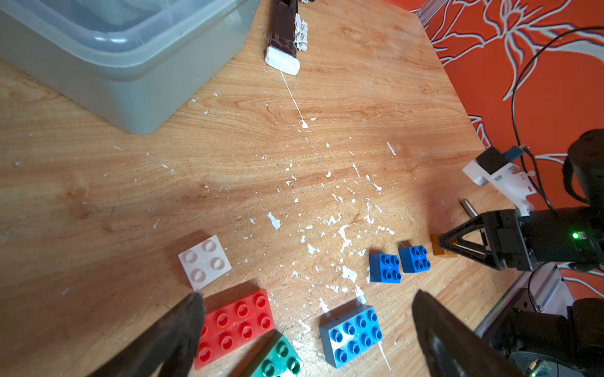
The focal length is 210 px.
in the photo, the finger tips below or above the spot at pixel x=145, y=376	above
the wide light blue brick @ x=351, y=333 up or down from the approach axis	down
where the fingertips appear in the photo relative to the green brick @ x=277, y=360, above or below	above
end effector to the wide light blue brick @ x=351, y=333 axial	6 centimetres
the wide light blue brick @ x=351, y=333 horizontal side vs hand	right
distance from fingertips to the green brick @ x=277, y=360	13 centimetres
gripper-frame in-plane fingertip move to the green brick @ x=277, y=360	2 centimetres to the left, 12 centimetres down
